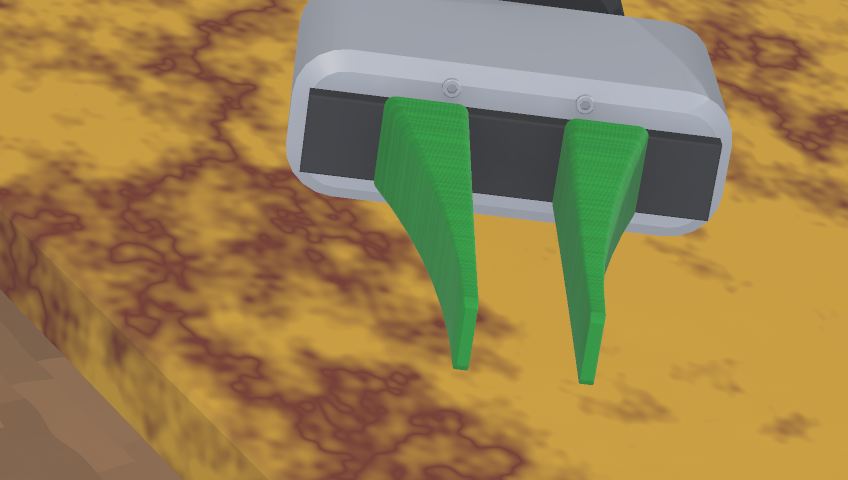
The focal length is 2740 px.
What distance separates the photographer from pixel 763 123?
1.025 meters

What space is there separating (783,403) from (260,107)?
215 mm

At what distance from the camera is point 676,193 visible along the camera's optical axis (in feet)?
2.283

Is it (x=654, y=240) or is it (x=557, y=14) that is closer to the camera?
(x=557, y=14)

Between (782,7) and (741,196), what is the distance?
169 mm

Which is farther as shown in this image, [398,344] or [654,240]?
[654,240]

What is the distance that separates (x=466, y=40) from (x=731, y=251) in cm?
25.3

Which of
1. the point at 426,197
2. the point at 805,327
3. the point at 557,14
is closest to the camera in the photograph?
the point at 426,197

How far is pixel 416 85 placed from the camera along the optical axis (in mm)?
690

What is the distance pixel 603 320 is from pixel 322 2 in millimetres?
173

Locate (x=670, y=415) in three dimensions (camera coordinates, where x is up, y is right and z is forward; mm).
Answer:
(-54, 76, 842)

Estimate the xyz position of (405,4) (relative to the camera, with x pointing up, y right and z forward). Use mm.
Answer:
(63, -5, 729)

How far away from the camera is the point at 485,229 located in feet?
2.997

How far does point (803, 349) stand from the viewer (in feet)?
2.928

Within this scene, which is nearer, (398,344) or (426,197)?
(426,197)

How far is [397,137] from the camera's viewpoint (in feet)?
2.215

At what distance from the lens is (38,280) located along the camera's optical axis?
2.795 feet

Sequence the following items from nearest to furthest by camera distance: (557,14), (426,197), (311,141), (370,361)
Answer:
(426,197) → (311,141) → (557,14) → (370,361)

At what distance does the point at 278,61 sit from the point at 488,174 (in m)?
0.301

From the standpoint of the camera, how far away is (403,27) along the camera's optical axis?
712mm

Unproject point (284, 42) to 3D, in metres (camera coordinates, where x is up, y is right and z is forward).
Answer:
(0.072, -0.051, 0.996)

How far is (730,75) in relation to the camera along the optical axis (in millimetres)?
1053

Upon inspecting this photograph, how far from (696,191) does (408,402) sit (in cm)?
15.5
